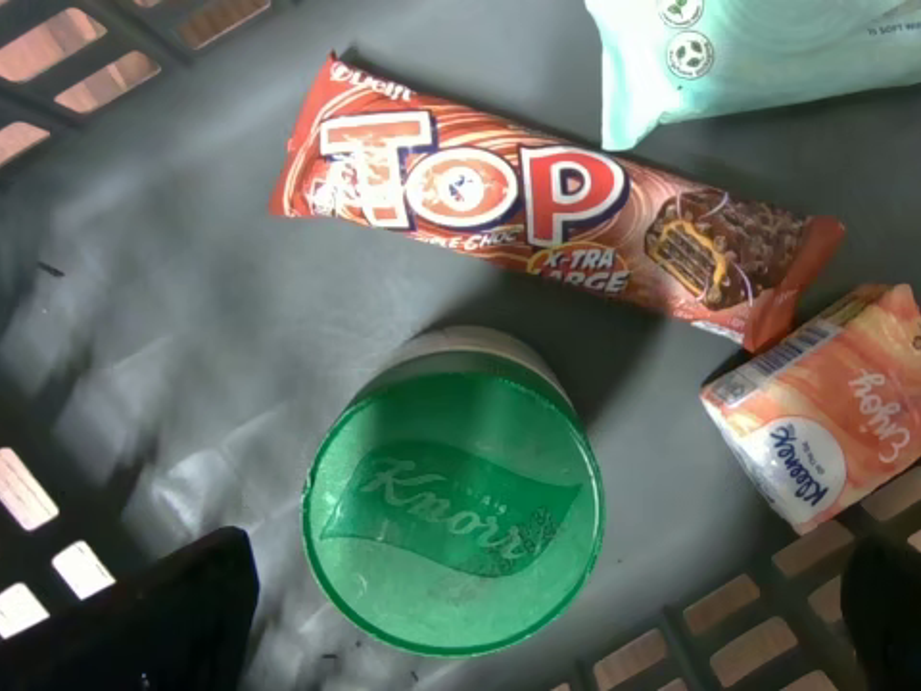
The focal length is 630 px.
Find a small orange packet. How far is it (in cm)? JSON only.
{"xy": [845, 402], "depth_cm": 19.7}
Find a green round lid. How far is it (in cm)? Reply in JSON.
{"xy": [453, 519], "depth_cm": 13.5}
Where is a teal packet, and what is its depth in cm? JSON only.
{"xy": [705, 58], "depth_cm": 18.7}
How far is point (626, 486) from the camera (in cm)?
22.6
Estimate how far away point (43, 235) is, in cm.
19.5
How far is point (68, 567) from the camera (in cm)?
18.4
